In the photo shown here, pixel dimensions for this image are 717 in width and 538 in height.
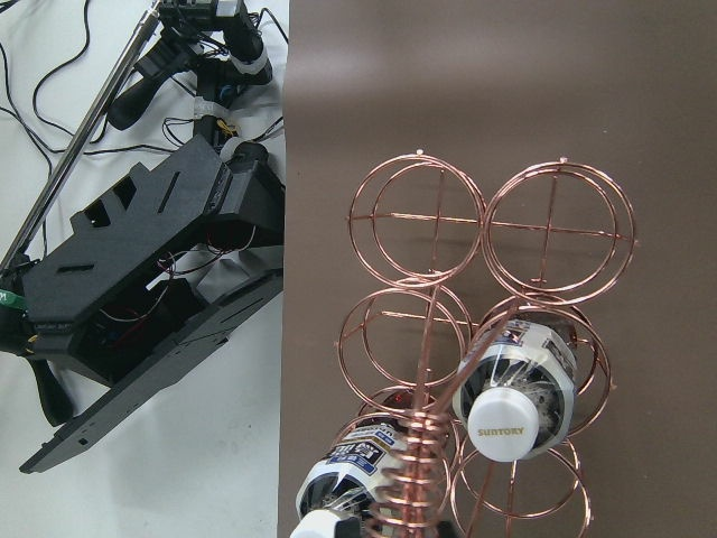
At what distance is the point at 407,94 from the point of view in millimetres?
473

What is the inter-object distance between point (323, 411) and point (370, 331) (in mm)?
95

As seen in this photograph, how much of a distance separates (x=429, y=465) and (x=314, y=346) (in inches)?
9.45

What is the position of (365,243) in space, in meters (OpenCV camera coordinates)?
(0.006, -0.027, 0.491)

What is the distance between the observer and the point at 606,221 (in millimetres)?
432

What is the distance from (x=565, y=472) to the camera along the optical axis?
452 mm

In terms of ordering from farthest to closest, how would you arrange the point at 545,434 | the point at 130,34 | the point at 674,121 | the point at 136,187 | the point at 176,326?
the point at 130,34 → the point at 176,326 → the point at 136,187 → the point at 674,121 → the point at 545,434

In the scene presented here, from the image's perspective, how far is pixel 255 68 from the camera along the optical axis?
57.7 centimetres

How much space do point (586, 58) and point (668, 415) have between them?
301mm

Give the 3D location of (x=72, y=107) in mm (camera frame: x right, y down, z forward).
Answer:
(-392, -226, 711)

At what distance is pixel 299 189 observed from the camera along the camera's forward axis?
1.661 feet

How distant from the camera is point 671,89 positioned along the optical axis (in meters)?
0.413

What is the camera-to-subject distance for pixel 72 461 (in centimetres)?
71.4

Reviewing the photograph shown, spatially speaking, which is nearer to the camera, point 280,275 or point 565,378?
point 565,378

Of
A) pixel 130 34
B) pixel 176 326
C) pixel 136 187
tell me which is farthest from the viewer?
pixel 130 34

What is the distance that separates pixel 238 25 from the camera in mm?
522

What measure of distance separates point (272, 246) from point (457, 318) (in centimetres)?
24.7

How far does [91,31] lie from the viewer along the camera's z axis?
0.698 metres

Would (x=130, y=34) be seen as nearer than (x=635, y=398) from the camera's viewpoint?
No

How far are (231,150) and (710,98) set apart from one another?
463mm

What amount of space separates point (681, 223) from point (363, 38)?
31.6 centimetres

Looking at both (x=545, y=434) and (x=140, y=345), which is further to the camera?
(x=140, y=345)

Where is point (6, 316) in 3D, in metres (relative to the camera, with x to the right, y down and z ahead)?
(-0.396, 0.050, 0.582)
